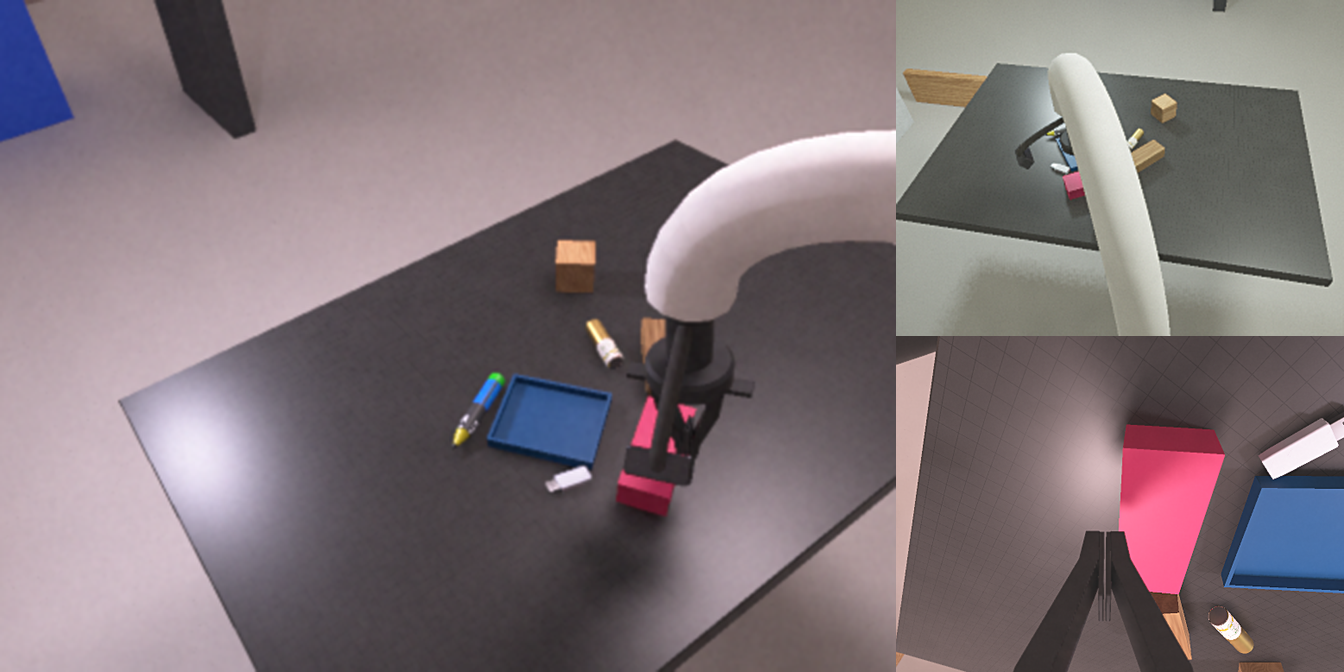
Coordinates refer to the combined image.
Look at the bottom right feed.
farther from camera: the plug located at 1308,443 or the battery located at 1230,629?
The battery
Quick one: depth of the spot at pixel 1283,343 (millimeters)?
132 mm
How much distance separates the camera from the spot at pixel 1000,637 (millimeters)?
369 mm
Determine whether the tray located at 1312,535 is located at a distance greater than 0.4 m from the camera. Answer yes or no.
No
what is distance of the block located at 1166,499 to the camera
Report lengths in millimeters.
156 mm
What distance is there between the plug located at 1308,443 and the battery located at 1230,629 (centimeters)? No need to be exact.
19 cm
